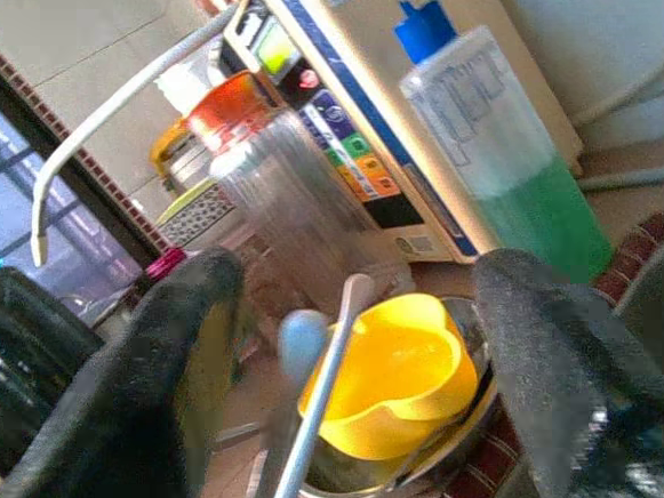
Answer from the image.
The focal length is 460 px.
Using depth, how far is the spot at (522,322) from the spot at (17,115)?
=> About 105.0 centimeters.
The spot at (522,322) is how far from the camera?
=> About 7.8 centimeters.
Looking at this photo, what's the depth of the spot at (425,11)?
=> About 26.2 centimeters.
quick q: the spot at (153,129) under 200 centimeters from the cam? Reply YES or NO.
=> YES.
